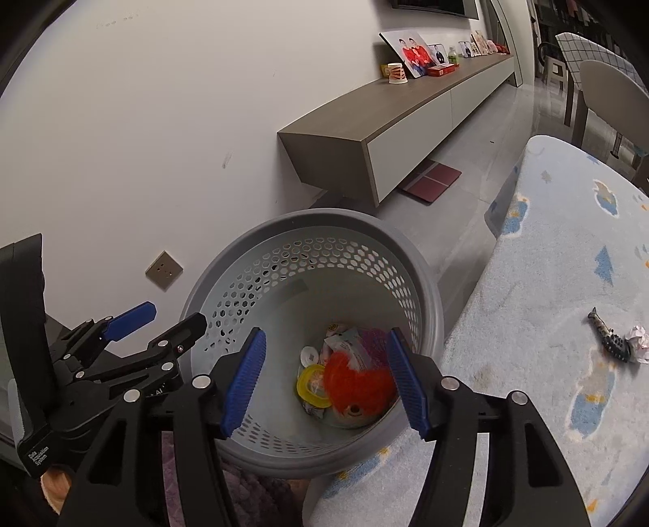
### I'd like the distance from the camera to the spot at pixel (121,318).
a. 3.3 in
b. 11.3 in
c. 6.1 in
c

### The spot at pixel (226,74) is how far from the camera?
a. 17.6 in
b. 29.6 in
a

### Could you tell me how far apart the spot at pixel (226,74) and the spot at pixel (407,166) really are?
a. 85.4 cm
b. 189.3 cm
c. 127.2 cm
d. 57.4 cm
d

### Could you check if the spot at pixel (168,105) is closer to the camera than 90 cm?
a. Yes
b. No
a

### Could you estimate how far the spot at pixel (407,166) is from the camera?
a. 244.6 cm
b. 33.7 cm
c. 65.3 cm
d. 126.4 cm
c

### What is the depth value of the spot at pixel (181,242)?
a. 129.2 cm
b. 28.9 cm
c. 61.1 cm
c

